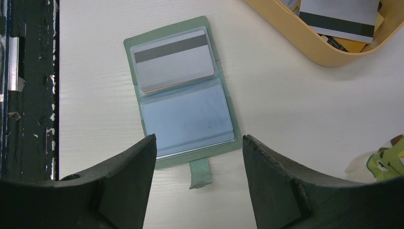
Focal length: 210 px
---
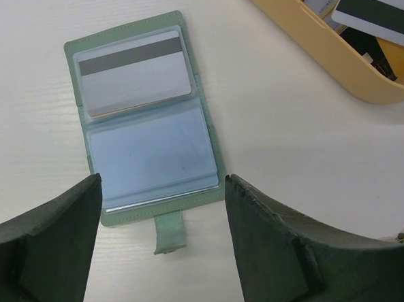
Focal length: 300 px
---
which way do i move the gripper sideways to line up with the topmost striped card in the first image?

right

